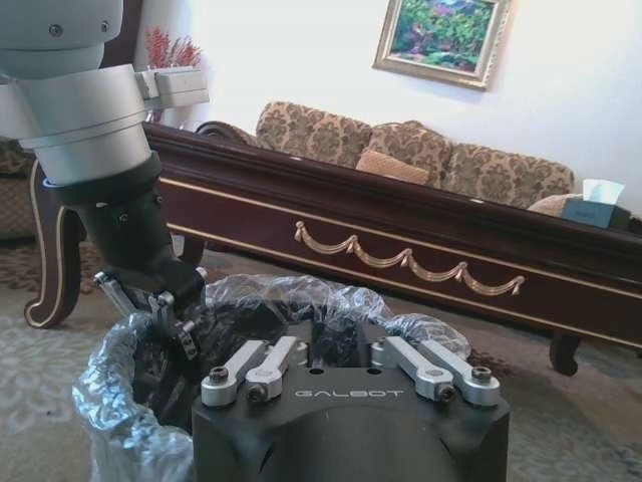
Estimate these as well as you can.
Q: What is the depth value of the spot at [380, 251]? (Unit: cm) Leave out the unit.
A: 78.9
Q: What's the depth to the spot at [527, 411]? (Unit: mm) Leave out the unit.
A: 1079
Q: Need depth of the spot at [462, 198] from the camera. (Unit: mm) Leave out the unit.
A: 736
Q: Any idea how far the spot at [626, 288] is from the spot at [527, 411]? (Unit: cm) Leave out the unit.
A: 51.4
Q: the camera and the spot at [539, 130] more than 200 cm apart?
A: Yes
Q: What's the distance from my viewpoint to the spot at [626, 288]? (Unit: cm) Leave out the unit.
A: 73.3
